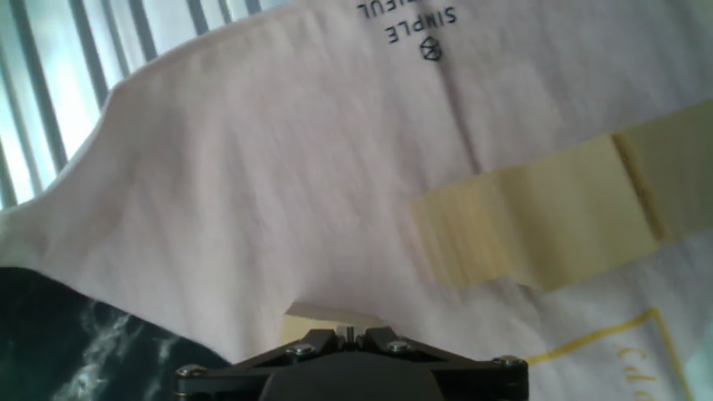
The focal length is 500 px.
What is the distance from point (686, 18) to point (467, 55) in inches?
6.56

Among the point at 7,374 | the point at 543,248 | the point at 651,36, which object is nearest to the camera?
the point at 543,248

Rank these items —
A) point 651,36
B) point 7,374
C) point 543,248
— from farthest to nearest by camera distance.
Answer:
point 651,36, point 7,374, point 543,248

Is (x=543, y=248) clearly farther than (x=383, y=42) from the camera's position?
No

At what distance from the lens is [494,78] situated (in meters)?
0.362

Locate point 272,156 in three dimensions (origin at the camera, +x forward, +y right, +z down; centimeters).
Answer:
(35.1, -6.1, -2.7)

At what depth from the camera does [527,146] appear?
359mm

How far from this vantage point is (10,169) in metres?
0.345

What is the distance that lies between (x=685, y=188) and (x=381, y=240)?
18.1 cm

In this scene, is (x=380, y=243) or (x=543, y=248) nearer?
(x=543, y=248)

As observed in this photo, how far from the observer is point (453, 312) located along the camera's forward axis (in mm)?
347

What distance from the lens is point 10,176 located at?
0.344m

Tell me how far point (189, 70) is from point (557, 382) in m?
0.329

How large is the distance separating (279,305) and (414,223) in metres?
0.109

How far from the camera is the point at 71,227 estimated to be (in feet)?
1.114

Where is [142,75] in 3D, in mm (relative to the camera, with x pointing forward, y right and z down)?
(333, -143, -79)

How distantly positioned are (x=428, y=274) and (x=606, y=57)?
204 millimetres

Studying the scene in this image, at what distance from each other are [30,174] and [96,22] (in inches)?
4.53

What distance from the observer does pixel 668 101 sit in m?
0.366

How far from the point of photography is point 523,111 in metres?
0.361

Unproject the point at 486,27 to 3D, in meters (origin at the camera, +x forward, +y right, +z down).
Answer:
(0.364, 0.091, -0.122)

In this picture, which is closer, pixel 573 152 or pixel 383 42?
pixel 573 152

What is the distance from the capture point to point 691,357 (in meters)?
0.350
